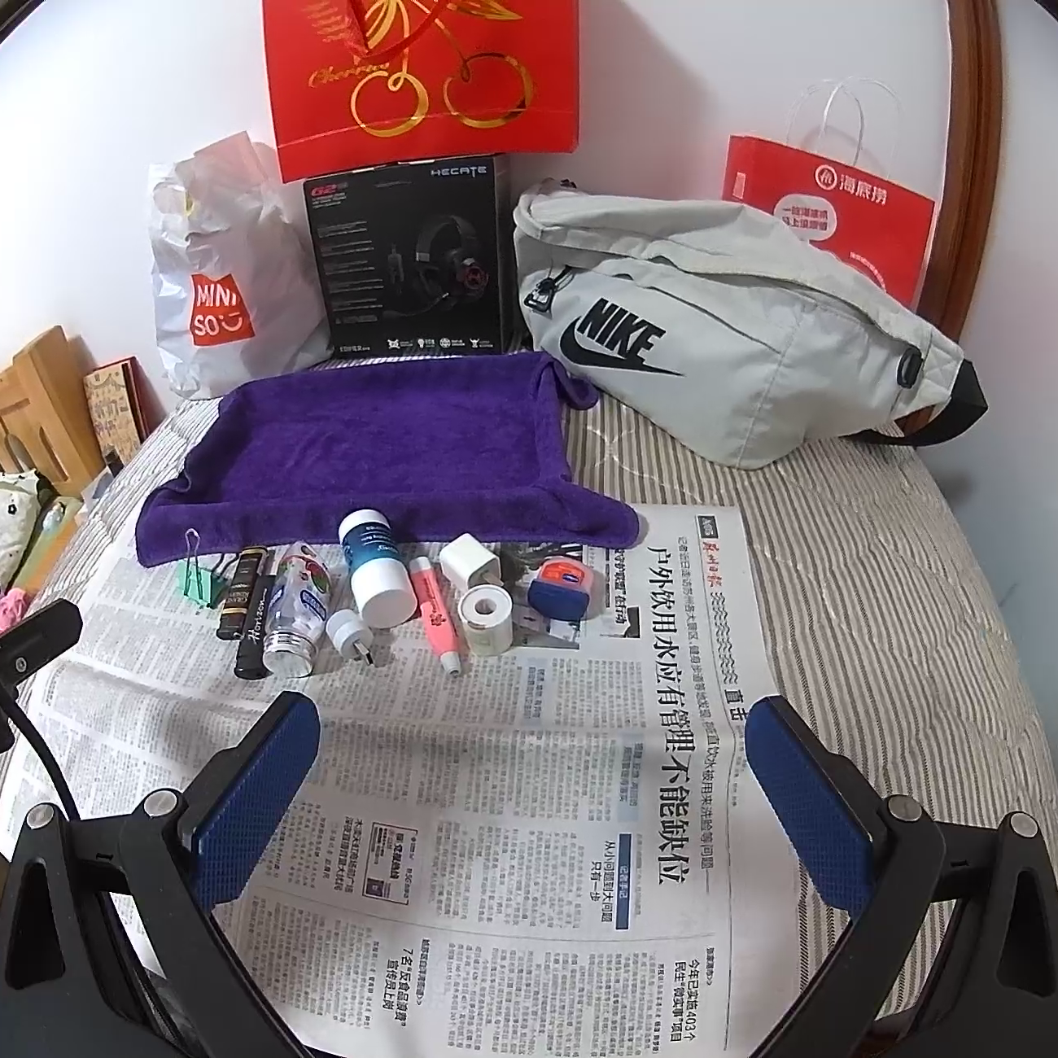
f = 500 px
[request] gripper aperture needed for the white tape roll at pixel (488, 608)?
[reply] 3 cm
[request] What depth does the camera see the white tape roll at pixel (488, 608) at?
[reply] 28 cm
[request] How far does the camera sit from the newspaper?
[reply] 21 cm
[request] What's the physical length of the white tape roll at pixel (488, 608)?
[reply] 4 cm
